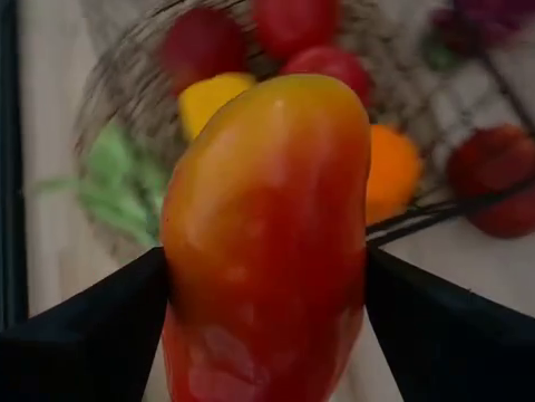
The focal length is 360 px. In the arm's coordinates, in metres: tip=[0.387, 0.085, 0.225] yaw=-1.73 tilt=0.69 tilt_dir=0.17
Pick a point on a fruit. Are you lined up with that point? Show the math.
Fruit: pixel (266, 233)
Spot straight below the gripper: (270, 267)
Gap right in the picture: about 0.004 m
Gap up in the picture: about 0.005 m
Picture right, in the arm's axes = (cos(yaw), sin(yaw)) = (cos(-1.73), sin(-1.73)) = (-0.159, -0.987)
Picture up, in the arm's axes = (-sin(yaw), cos(yaw)) = (0.987, -0.159)
Move = gap right * picture right + gap up * picture up = 0.004 * (-0.159, -0.987) + 0.005 * (0.987, -0.159) = (0.004, -0.005) m
New position = tip + move = (0.387, 0.085) + (0.004, -0.005) = (0.391, 0.080) m
Length of the move = sqrt(0.004^2 + (-0.005)^2) = 0.006 m
Lined up (within 0.02 m)? 0.006 < 0.02, so yes
